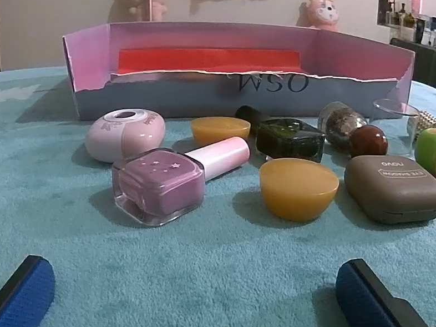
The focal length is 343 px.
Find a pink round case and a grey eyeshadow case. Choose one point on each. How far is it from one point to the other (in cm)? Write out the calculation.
Pink round case: pixel (125, 133), depth: about 19.1 cm
Grey eyeshadow case: pixel (394, 189), depth: about 13.6 cm
Difference in the image plane: about 13.3 cm
Depth difference = 19.1 - 13.6 = 5.5 cm
Distance = sqrt(difference in the image plane^2 + depth difference^2) = sqrt(13.3^2 + 5.5^2) = 14.4 cm
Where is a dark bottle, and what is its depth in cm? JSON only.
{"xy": [288, 137], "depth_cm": 18.7}
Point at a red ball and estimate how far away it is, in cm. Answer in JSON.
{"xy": [369, 141], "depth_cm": 19.0}
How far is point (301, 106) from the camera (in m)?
0.272
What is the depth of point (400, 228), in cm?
13.7
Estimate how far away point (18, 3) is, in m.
1.216
